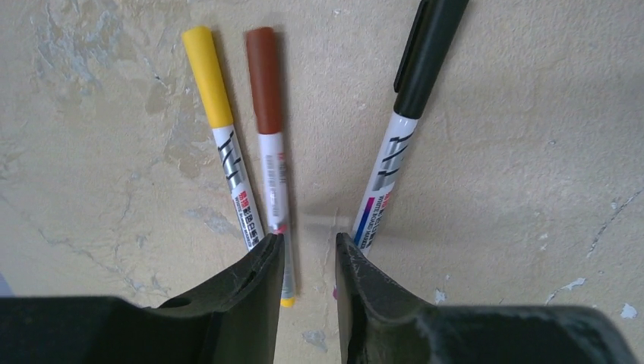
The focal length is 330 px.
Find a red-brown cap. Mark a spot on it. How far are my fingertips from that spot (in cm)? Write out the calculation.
Where the fingertips would meet: at (310, 238), depth ≈ 14.8 cm
Red-brown cap: at (260, 37), depth ≈ 12.7 cm
Forward = object depth − fingertip depth = 12.7 − 14.8 = -2.1 cm
Right of the fingertips ≈ -1.8 cm
Down from the fingertips ≈ -8.2 cm
Straight-line distance = √(forward² + right² + down²) = √((-2.1)² + (-1.8)² + (-8.2)²) = 8.7 cm
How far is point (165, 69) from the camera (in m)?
0.158
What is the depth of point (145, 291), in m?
0.244
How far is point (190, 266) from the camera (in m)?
0.213
